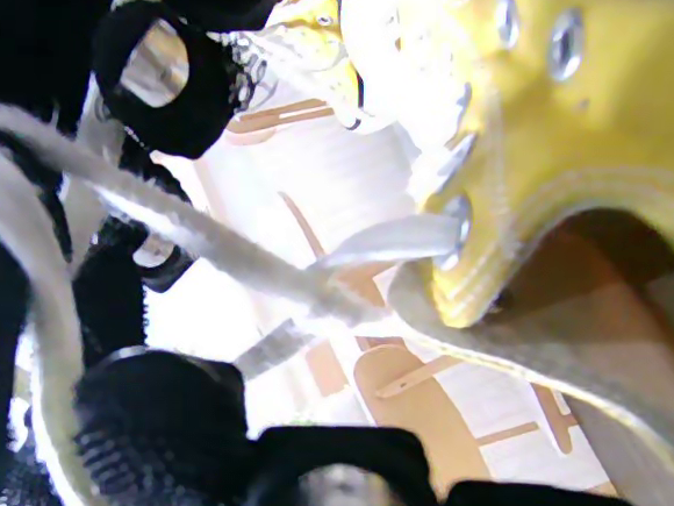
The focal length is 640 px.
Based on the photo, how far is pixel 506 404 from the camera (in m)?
0.442

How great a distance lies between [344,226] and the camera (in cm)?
51.5

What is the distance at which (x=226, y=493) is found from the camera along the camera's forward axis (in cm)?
8.5

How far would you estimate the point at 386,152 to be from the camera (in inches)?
21.25

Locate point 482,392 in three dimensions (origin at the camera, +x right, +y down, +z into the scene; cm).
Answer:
(9.4, 9.4, 44.6)

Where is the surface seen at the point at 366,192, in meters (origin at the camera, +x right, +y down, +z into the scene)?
(0.020, -0.046, 0.526)

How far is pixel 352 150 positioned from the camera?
54.2cm

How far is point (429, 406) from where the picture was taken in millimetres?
448

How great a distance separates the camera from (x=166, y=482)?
0.276 ft

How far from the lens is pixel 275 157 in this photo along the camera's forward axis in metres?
0.544

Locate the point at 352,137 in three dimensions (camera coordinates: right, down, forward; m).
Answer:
(0.009, -0.092, 0.548)

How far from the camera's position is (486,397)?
17.54 inches
